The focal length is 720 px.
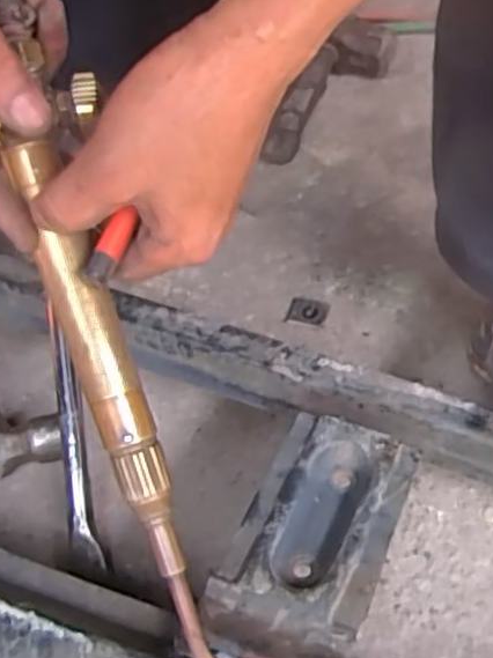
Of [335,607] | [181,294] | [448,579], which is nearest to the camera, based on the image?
[335,607]

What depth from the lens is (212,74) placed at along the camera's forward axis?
27.5cm

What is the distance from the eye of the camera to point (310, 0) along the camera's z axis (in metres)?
0.262

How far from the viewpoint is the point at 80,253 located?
0.346m

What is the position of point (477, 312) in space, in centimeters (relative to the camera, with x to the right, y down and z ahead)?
(22.1, -1.6, 67.1)

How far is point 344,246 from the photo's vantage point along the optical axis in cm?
75.0

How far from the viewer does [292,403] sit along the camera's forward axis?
0.562 metres

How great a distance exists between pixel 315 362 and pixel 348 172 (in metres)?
0.338

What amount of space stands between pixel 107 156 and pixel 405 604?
15.50 inches

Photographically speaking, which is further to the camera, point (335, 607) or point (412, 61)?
point (412, 61)

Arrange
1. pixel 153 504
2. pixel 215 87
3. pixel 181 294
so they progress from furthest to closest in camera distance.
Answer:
pixel 181 294 → pixel 153 504 → pixel 215 87

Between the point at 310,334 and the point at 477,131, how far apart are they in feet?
0.841

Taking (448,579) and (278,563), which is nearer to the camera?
(278,563)

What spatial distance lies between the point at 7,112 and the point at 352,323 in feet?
1.418

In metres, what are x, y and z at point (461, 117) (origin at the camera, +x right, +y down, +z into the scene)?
(0.151, -0.149, 0.499)

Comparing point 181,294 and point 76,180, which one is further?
point 181,294

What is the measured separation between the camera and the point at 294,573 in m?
0.444

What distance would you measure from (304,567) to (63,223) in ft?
0.861

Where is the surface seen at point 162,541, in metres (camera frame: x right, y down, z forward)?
(-0.041, 0.105, 0.357)

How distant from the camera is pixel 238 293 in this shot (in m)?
0.728

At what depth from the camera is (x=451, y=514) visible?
55.3 centimetres

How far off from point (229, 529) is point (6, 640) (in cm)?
19.9

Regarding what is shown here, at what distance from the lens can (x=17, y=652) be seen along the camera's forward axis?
1.370ft
